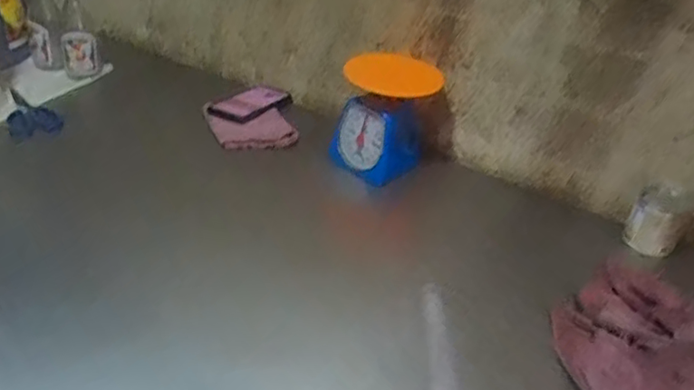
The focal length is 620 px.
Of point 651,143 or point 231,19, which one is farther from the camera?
point 231,19

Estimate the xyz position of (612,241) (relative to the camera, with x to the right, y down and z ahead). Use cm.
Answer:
(41.4, 7.3, 96.7)

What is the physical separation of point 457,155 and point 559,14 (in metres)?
0.293

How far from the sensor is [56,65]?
4.017ft

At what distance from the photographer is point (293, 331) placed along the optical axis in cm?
74.2

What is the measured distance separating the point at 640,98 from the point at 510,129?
270 millimetres

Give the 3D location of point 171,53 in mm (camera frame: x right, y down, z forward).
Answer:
(-378, -304, 1338)

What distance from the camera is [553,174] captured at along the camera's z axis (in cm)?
112.7

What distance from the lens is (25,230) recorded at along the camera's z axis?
1.081 m

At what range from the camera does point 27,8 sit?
3.888 ft

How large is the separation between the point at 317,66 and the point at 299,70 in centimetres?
4.9

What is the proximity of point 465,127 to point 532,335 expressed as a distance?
1.437ft

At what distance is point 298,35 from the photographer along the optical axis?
46.40 inches

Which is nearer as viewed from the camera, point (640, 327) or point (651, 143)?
point (640, 327)

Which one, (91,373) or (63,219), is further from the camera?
(63,219)

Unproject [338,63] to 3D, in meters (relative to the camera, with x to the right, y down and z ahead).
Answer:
(-0.016, -0.241, 1.138)

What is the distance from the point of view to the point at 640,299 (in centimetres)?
79.5

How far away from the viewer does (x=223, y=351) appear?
0.698 metres

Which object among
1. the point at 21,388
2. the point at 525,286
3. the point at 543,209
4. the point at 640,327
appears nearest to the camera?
the point at 21,388

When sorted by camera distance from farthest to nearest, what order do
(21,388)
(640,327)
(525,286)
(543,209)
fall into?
(525,286) > (543,209) > (640,327) > (21,388)

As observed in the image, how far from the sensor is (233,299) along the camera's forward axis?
2.664 feet

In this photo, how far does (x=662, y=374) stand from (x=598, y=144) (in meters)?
0.427

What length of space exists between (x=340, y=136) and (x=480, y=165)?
249 millimetres
